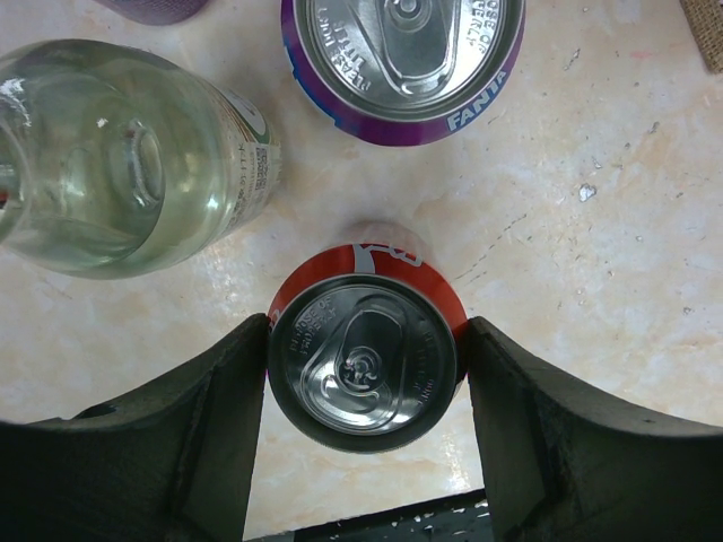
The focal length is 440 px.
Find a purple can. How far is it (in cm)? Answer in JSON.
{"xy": [402, 72], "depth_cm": 10.8}
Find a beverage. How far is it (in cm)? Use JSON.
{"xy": [133, 163], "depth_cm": 9.7}
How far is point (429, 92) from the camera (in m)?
0.11
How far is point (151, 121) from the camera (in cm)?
10.2
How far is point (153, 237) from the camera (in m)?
0.11
